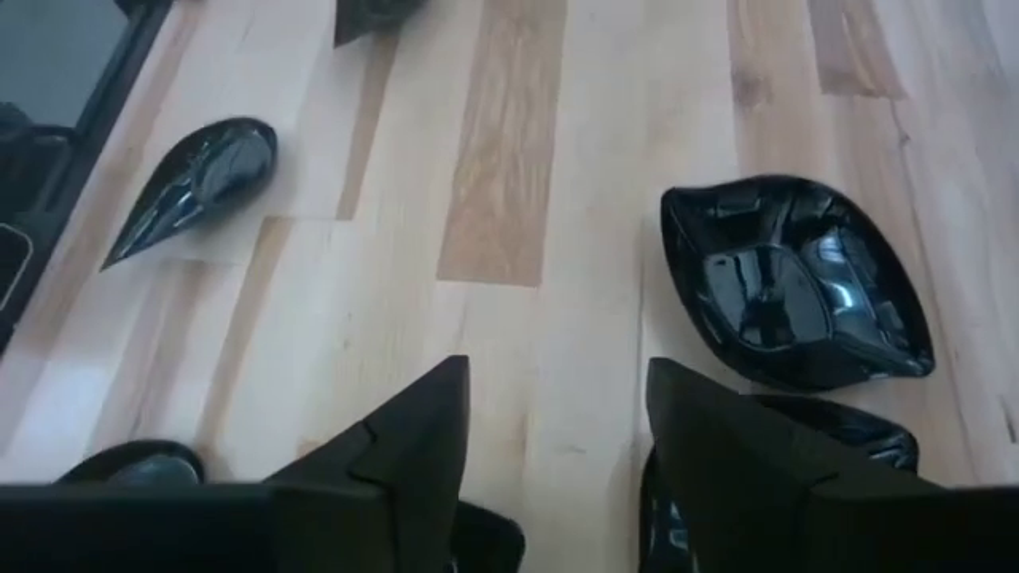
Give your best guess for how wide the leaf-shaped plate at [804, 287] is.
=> 8.5 cm
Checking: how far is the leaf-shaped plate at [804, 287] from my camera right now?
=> 19.6 cm
